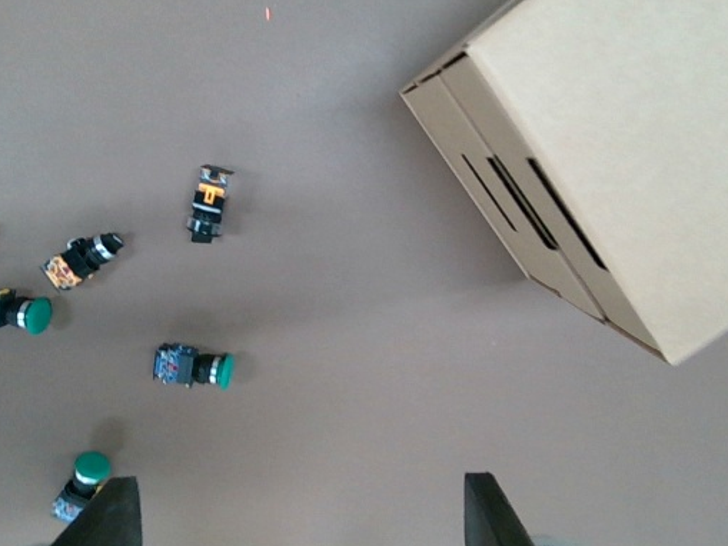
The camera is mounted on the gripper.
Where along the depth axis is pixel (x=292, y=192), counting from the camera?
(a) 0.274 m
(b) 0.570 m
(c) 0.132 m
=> b
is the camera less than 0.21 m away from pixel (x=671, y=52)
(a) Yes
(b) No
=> b
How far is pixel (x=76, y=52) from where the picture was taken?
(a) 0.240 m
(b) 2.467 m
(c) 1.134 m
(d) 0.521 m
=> d
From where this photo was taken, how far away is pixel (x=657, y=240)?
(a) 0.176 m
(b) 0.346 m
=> b
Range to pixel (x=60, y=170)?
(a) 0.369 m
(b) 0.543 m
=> b
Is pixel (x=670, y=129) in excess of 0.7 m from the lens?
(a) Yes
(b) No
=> b
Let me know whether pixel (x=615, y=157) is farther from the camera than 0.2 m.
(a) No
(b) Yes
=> b
